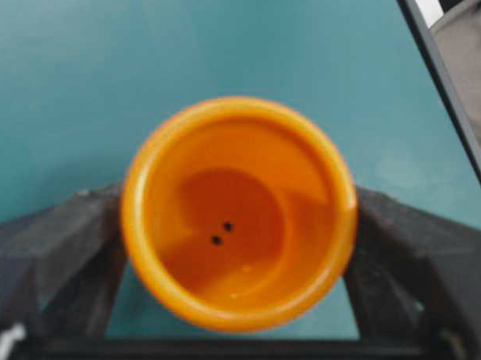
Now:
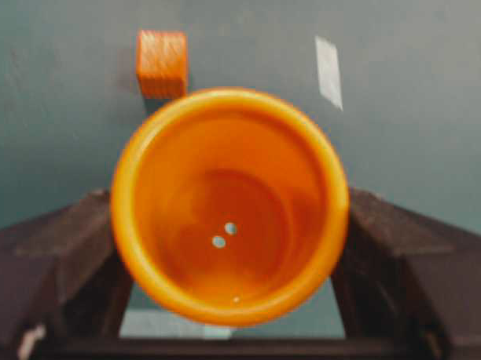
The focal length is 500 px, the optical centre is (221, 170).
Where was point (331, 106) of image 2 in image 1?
out of view
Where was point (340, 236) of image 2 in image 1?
moved
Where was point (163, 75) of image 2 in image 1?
out of view
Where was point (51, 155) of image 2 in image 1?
out of view
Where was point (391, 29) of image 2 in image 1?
out of view
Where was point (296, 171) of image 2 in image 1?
moved
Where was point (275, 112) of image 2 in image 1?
moved
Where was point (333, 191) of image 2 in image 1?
moved
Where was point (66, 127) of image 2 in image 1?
out of view
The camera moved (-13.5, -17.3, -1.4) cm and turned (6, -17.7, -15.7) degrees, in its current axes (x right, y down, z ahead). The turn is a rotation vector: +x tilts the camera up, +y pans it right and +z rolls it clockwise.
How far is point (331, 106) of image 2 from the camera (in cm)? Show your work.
In image 1: out of view, so can't triangulate
Depth by eye: about 28.4 cm
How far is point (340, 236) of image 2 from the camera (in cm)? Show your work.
In image 1: it moved, so can't triangulate
Depth by eye: about 11.5 cm
